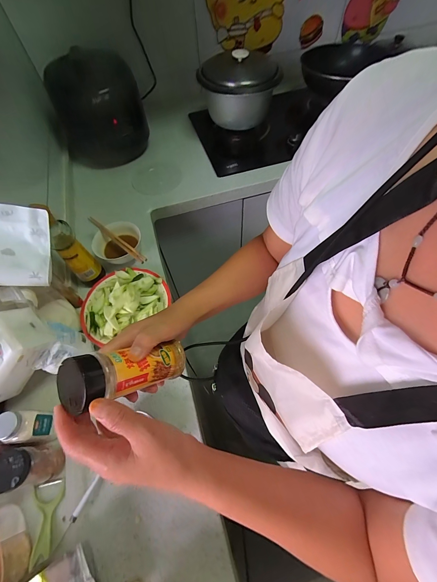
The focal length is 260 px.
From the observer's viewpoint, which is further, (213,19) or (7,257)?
(213,19)

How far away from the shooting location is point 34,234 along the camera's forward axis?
0.458 meters

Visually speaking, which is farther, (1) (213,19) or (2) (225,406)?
(1) (213,19)

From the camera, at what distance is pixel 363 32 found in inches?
42.98

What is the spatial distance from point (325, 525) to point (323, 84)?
52.12 inches

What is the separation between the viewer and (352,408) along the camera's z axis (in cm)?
19.6

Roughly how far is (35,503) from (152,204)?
779 mm

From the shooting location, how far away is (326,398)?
0.216m

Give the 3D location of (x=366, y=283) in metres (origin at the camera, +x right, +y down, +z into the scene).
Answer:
(0.113, -0.006, 0.195)

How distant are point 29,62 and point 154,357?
1.048 metres

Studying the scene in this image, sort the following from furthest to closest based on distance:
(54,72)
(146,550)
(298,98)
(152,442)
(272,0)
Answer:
(298,98) > (272,0) > (54,72) > (146,550) > (152,442)

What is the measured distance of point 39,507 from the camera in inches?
17.94

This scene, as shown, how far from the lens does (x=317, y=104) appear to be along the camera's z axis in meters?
1.038

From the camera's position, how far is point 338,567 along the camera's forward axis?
22.6 cm

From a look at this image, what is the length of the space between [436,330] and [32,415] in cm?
59.4

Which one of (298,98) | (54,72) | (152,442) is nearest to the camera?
(152,442)

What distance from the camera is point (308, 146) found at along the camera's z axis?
9.63 inches

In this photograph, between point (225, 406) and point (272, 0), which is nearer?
point (225, 406)

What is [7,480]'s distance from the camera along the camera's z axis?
38.7 centimetres

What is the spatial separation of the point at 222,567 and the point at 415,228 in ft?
1.844

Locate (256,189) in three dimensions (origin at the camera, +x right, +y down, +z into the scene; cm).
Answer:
(12.9, -34.6, 87.7)

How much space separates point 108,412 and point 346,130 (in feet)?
1.022

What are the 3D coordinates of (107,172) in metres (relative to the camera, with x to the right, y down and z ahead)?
(-0.417, -0.446, 0.964)
